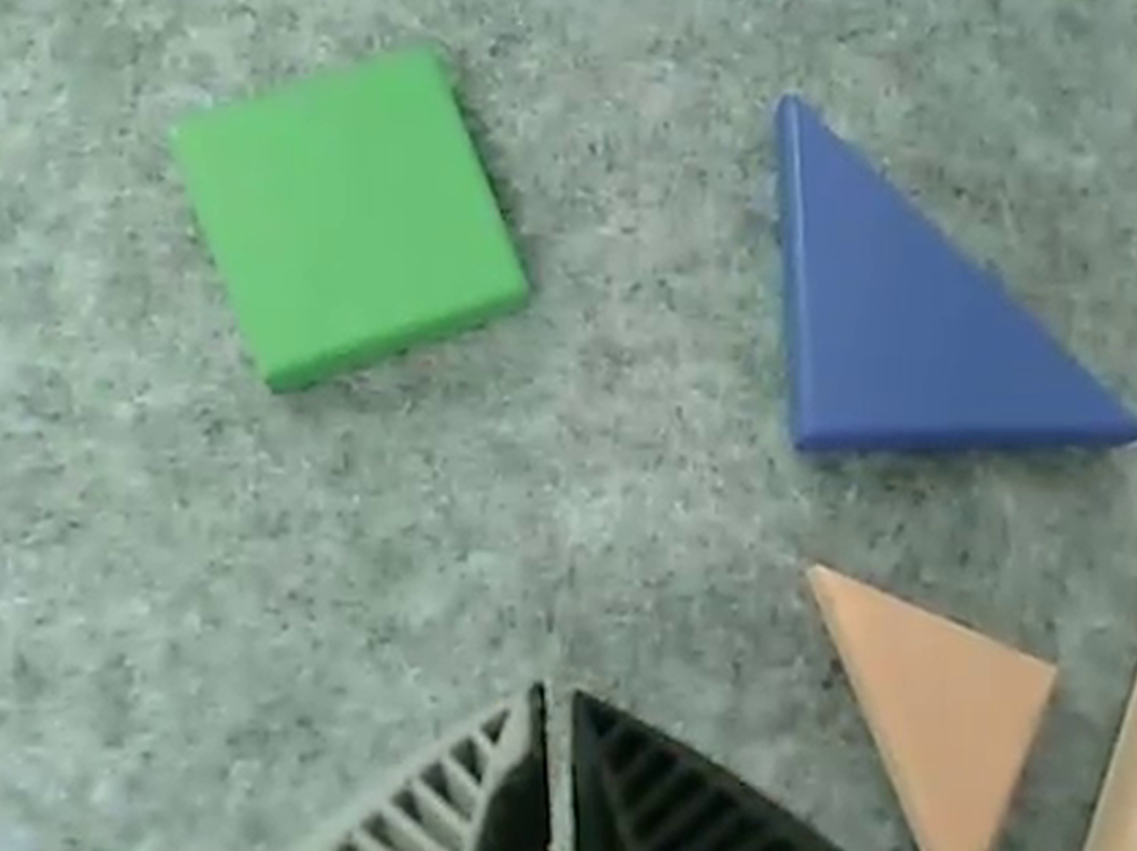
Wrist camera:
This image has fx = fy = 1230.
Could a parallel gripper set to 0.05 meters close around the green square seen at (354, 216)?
Yep.
